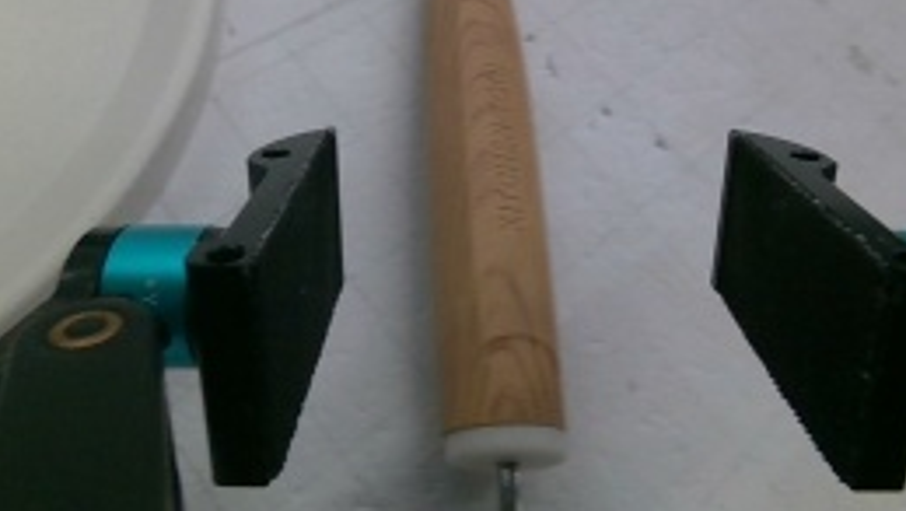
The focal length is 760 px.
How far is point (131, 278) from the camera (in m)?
0.078
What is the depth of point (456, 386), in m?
0.123
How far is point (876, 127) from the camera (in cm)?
19.7
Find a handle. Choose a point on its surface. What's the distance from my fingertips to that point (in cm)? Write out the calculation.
Where the fingertips would meet: pixel (523, 204), depth ≈ 11.4 cm
Handle: pixel (491, 204), depth ≈ 14.1 cm
Ahead = object depth - fingertip depth = 14.1 - 11.4 = 2.7 cm
Right of the fingertips ≈ -0.4 cm
Down from the fingertips ≈ 0.2 cm
Distance = √(ahead² + right² + down²) = √(2.7² + (-0.4)² + 0.2²) = 2.7 cm
